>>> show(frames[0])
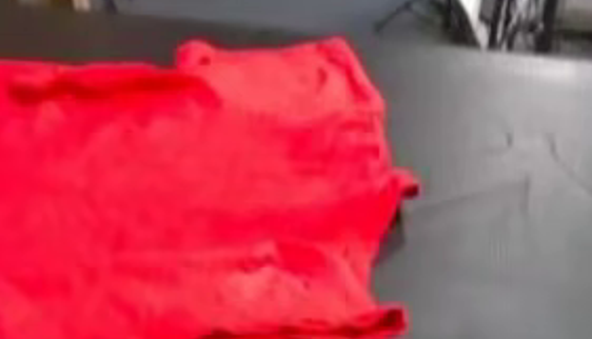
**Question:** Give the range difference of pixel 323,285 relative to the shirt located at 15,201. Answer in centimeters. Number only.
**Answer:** -7.8

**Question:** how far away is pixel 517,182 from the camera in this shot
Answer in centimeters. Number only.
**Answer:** 41.6

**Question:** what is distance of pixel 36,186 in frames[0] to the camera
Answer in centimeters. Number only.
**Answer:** 37.4

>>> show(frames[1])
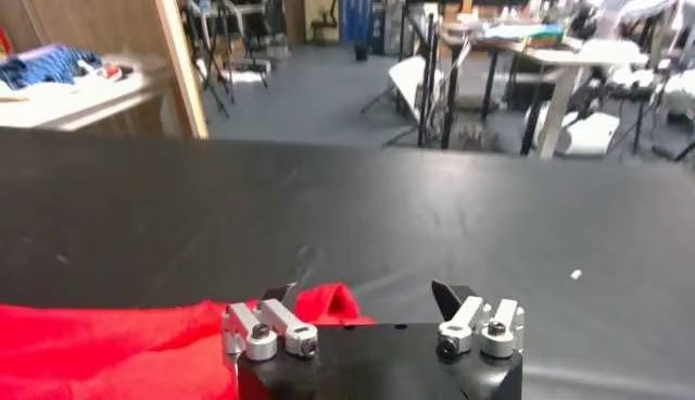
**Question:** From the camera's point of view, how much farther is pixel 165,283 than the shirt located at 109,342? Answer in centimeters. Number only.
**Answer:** 6.8

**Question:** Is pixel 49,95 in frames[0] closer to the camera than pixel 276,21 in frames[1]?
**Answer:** Yes

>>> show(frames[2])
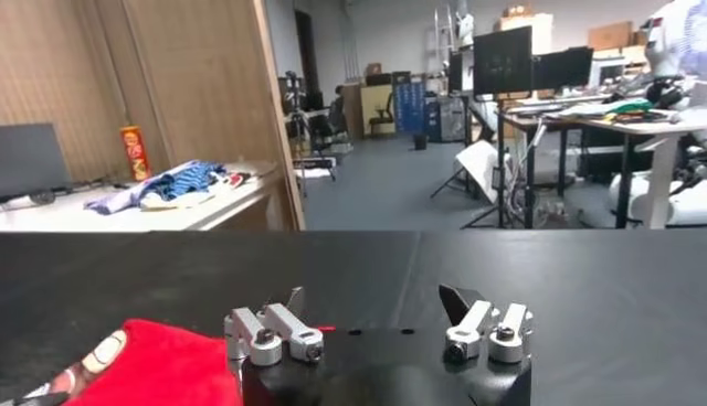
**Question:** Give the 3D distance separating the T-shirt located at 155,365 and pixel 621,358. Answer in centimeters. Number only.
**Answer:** 39.2

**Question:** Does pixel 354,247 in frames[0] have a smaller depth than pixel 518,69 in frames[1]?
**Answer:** Yes

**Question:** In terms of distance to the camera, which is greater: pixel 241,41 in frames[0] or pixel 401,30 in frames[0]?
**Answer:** pixel 401,30 in frames[0]

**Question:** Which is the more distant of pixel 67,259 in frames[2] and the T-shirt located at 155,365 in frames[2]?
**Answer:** pixel 67,259 in frames[2]

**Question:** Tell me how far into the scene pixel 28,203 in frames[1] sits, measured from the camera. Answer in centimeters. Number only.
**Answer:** 41.5

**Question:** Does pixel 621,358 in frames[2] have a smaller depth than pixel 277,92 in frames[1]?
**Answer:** Yes

